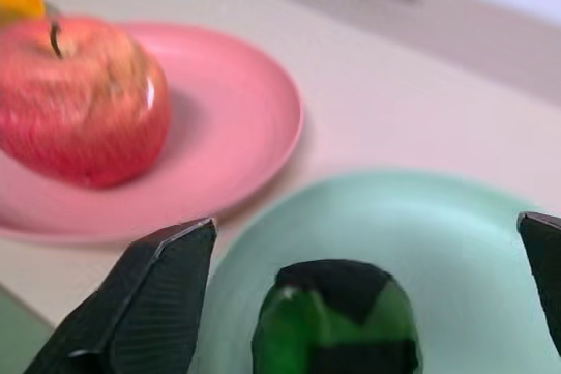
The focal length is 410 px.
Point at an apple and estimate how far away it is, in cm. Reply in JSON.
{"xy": [85, 105], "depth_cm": 16.9}
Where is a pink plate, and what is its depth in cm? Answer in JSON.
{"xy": [237, 125], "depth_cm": 24.8}
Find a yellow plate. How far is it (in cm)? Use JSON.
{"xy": [21, 1], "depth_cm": 30.2}
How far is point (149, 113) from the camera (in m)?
0.19
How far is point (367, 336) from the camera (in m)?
0.12
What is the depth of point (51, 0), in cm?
33.8
